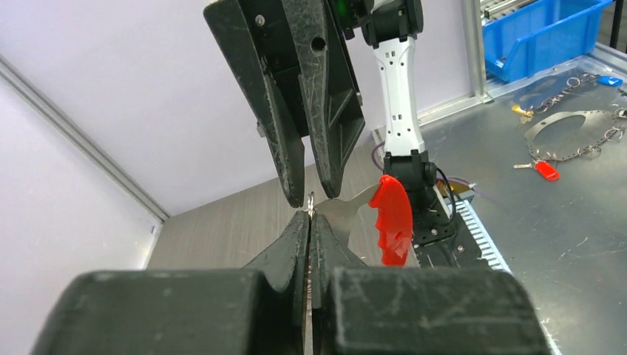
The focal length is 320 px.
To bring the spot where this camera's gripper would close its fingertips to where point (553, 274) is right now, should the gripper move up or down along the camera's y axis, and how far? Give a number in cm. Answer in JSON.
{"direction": "down", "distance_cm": 12.3}

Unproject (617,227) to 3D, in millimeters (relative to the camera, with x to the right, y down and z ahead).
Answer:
(460, 72, 478)

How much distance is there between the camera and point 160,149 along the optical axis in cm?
88.7

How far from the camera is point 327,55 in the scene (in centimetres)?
16.7

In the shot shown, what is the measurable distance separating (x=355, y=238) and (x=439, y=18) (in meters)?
0.522

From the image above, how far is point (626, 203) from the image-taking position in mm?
497

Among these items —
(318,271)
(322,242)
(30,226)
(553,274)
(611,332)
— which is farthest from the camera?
(30,226)

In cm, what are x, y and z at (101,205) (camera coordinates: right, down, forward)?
(-57.1, 7.1, 85.6)

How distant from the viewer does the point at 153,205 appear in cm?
100.7

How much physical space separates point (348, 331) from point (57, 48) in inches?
37.01

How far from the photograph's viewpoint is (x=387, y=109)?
543 millimetres

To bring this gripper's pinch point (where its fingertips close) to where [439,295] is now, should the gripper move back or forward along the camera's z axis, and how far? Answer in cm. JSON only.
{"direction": "back", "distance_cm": 11.6}

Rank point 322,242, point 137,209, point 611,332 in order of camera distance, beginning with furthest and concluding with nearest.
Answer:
point 137,209
point 611,332
point 322,242

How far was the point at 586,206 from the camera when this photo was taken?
20.36 inches

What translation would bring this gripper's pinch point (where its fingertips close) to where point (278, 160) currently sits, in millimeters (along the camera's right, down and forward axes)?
(-16, -28, 17)

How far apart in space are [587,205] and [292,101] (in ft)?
1.863

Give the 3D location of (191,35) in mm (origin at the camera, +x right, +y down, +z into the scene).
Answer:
(-270, -320, 702)

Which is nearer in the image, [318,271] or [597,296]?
[318,271]

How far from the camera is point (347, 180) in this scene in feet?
2.635

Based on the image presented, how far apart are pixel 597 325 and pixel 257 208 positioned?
0.704m

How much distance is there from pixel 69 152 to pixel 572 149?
45.06 inches

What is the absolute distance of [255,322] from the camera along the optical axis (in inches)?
1.49

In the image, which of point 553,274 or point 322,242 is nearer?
point 322,242

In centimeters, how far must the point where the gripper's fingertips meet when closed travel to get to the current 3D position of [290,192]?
1.9

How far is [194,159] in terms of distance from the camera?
916mm

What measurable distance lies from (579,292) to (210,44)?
80.8 centimetres

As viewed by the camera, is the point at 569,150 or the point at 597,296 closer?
the point at 597,296
